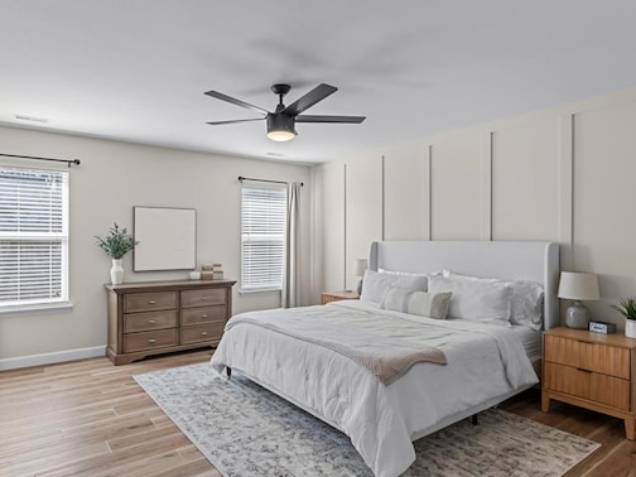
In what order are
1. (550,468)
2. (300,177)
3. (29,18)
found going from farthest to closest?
(300,177)
(550,468)
(29,18)

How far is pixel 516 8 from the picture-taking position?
2.28m

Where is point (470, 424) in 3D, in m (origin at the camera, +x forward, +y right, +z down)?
(3.31, 1.16, 1.43)

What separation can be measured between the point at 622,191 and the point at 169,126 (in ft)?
14.0

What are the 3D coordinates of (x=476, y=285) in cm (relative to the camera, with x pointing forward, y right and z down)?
(414, 150, 45)

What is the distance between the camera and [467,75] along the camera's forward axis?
126 inches

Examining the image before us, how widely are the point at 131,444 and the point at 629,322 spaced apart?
3804 mm

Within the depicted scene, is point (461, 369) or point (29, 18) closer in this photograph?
point (29, 18)

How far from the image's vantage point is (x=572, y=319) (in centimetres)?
372

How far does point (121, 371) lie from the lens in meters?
4.46

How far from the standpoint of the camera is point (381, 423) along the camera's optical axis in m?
2.49

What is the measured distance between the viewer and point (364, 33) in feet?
8.27

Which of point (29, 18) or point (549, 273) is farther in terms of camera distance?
point (549, 273)

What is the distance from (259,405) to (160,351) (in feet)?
6.45

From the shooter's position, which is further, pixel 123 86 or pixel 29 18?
pixel 123 86

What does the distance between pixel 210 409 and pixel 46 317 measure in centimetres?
255

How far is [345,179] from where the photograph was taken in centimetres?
632

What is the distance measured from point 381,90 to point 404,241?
227 centimetres

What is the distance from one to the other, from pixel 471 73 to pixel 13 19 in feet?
9.72

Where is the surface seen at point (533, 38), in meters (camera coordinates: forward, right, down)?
(2.64, 1.29, -1.21)

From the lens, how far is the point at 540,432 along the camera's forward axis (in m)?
3.23

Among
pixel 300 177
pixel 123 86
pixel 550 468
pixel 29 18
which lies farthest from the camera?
pixel 300 177

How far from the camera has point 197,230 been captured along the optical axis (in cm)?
578
